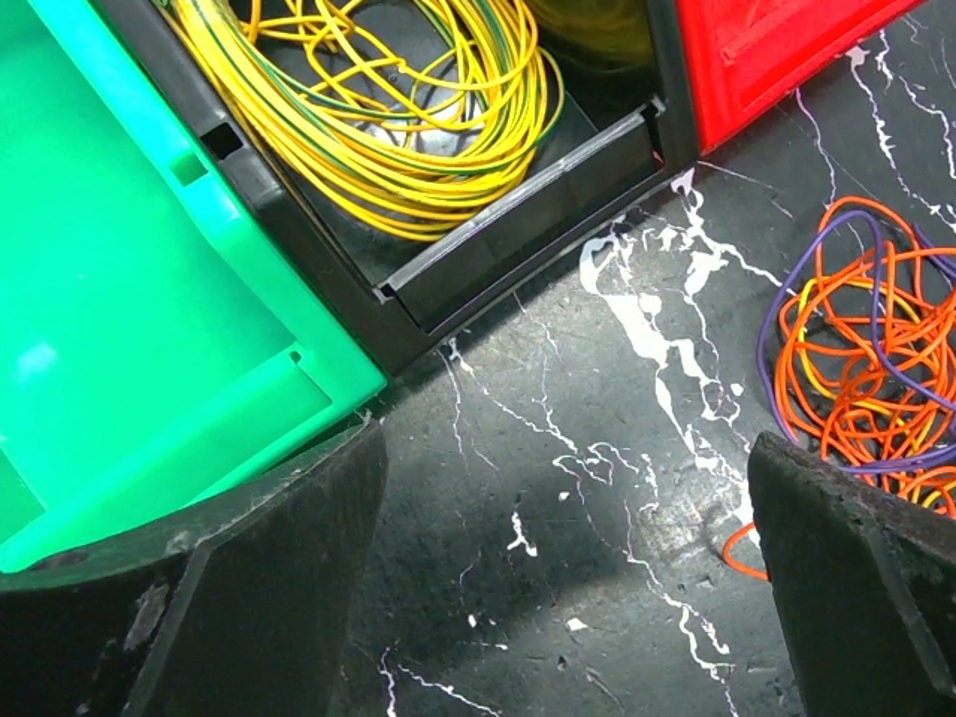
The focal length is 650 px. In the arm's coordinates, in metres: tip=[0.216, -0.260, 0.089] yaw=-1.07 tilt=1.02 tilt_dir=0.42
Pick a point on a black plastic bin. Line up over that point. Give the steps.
Black plastic bin: at (405, 290)
Spot straight below the gripper: (537, 446)
Gap right in the picture ≈ -0.040 m
Gap up in the picture ≈ 0.041 m
Picture right, in the arm's axes = (cos(yaw), sin(yaw)) = (cos(-1.07), sin(-1.07)) = (0.480, -0.877)
Picture up, in the arm's axes = (-sin(yaw), cos(yaw)) = (0.877, 0.480)
Move = gap right * picture right + gap up * picture up = -0.040 * (0.480, -0.877) + 0.041 * (0.877, 0.480) = (0.017, 0.055) m
Target = tip + move = (0.216, -0.260) + (0.017, 0.055) = (0.233, -0.205) m
Length of the move = sqrt(0.017^2 + 0.055^2) = 0.058 m
Already lined up (within 0.02 m)? 0.058 >= 0.02, so no
